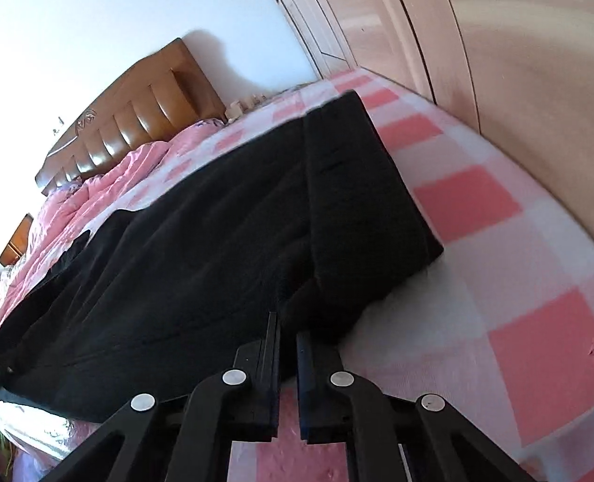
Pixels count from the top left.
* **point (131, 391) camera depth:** 16.5 cm.
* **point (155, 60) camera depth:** 137.5 cm.
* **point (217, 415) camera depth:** 6.0 cm.
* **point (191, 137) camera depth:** 133.8 cm.
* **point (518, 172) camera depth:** 17.0 cm.
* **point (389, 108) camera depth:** 31.9 cm.
